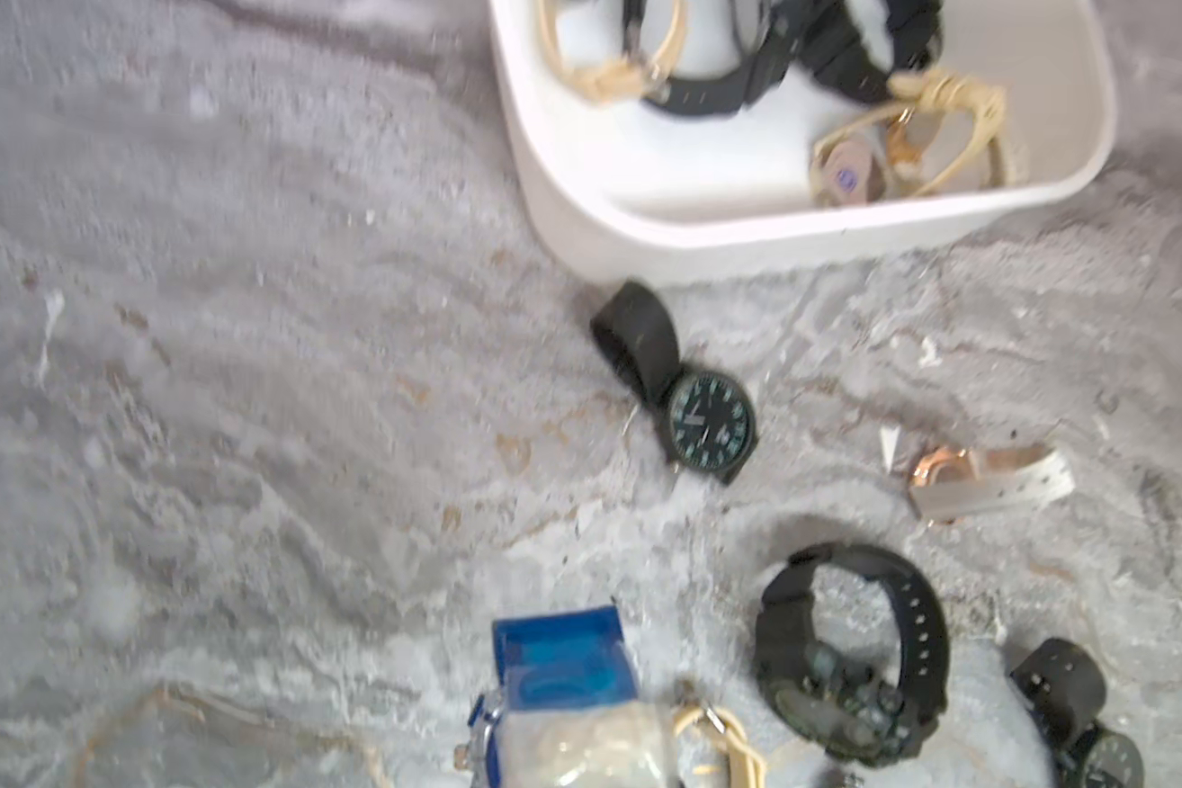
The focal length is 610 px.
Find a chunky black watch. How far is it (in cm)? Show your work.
Position in the image: (699, 404)
Edge pixels: (599, 311), (744, 464)
Size in pixels = √((744 − 599)² + (464 − 311)²) = 211 px
Real size ≈ 8.2 cm
Depth = focal length × real size ÷ size in pixels = 610 × 8.2 ÷ 211 = 23.7 cm
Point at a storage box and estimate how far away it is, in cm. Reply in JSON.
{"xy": [663, 198], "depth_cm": 25.8}
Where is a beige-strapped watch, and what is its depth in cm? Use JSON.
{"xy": [609, 82], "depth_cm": 23.8}
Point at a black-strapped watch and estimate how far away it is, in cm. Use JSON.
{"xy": [843, 708], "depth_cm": 20.0}
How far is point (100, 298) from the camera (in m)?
0.207
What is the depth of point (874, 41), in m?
0.286
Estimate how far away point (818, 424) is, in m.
0.264
